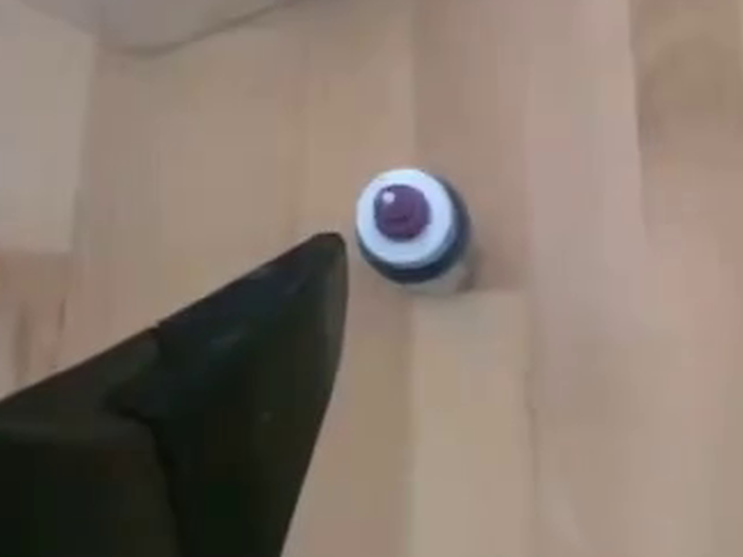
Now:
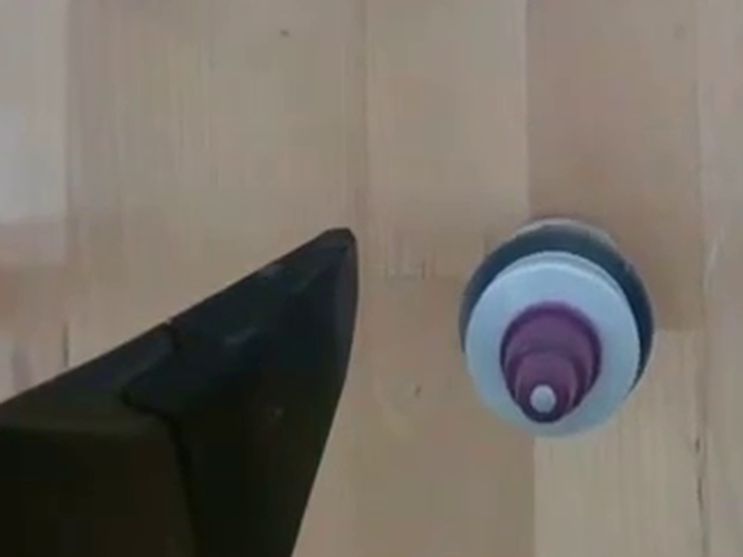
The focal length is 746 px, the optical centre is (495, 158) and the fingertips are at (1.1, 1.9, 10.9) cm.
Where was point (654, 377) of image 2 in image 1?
[496, 325]
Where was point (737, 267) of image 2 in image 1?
[554, 251]
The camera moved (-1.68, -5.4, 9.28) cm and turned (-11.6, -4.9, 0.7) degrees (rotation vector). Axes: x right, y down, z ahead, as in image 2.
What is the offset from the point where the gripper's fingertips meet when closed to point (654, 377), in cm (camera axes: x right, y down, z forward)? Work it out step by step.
Match in image 1: (496, 325)
Lens distortion: small
Corrected for the turn = (496, 325) rotated by (11.6, 4.9, -0.7) degrees = (560, 171)
Shift in y = 171 - 377 = -206 px
Pixels from centre = 171 - 158 = 13 px
Depth = (focal length * move down - pixels from centre * move ahead) / shift = (746 * (-5.4) - 13 * 9.28) / (-206) = (-4028.4 - 120.64) / (-206) = -4149.04 / (-206) = 20.1 cm
Right of the camera = (x - centre x) * depth / focal length = (654 - 495) * 20.1 / 746 = 4.3 cm
Down from the camera = (y - centre y) * depth / focal length = (377 - 158) * 20.1 / 746 = 5.9 cm
From the fingertips = (right, down, depth) - fingertips = (4.3, 5.9, 20.1) - (1.1, 1.9, 10.9) = (3.2, 4.0, 9.2) cm
If I closed now, would that point be between the fingertips? no
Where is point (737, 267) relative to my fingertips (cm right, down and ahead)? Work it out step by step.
Match in image 1: (554, 251)
Lens distortion: small
Corrected for the turn = (554, 251) rotated by (11.6, 4.9, -0.7) degrees = (619, 98)
Shift in y = 98 - 267 = -169 px
Pixels from centre = 98 - 158 = -60 px
Depth = (focal length * move down - pixels from centre * move ahead) / shift = (746 * (-5.4) - (-60) * 9.28) / (-169) = (-4028.4 - (-556.8)) / (-169) = -3471.6 / (-169) = 20.5 cm
Right of the camera = (x - centre x) * depth / focal length = (737 - 495) * 20.5 / 746 = 6.7 cm
Down from the camera = (y - centre y) * depth / focal length = (267 - 158) * 20.5 / 746 = 3.0 cm
From the fingertips = (right, down, depth) - fingertips = (6.7, 3.0, 20.5) - (1.1, 1.9, 10.9) = (5.6, 1.1, 9.6) cm
If I closed now, would that point be between the fingertips? no
